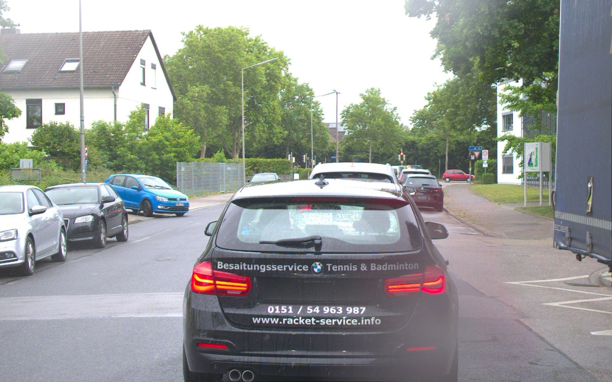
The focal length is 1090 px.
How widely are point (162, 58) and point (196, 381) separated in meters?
64.4

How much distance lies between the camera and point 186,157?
193 feet

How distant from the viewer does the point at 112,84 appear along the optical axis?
62234 millimetres

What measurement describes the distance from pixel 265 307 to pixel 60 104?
5884 cm

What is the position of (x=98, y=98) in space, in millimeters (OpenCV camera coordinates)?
(-11862, -5087, 62854)

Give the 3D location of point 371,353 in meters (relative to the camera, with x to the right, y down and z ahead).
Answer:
(0.38, 0.95, 6.25)

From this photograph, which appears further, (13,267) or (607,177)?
(13,267)

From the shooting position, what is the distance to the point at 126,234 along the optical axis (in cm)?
2537

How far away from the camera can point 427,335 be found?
622cm

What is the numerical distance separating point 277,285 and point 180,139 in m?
52.9

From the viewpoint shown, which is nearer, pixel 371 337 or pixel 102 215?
pixel 371 337

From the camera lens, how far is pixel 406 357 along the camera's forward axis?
610 cm

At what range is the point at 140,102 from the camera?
212 ft

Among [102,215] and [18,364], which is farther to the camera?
[102,215]

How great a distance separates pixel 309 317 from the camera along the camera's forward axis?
6.28 metres

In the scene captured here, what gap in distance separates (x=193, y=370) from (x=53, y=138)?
165 ft

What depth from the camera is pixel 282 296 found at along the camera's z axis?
6.32m

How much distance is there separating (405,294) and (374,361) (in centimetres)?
42

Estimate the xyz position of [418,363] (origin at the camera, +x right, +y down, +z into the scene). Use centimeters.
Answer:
(65, 100, 624)

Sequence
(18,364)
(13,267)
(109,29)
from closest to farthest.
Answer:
(18,364)
(13,267)
(109,29)

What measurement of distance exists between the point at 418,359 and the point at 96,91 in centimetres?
5836

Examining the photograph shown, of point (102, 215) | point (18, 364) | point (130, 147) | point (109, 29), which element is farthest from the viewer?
point (109, 29)

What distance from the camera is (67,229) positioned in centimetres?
1915
